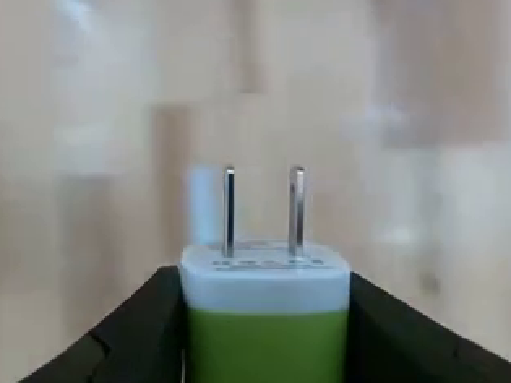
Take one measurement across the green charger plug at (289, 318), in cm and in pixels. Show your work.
Actual span ≈ 2.6 cm
Opposite edges: (189, 325), (348, 314)
Span in the image = √((348 − 189)² + (325 − 314)²) = 159 px
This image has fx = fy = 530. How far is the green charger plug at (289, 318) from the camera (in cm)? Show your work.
Distance from the camera = focal length × actual span ÷ span in the image = 530 × 2.6 ÷ 159 = 8.7 cm
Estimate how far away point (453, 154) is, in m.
0.193
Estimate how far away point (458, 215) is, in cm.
19.1
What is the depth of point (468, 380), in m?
0.062
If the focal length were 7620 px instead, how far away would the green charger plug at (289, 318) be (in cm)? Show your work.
Distance from the camera = focal length × actual span ÷ span in the image = 7620 × 2.6 ÷ 159 = 124.6 cm
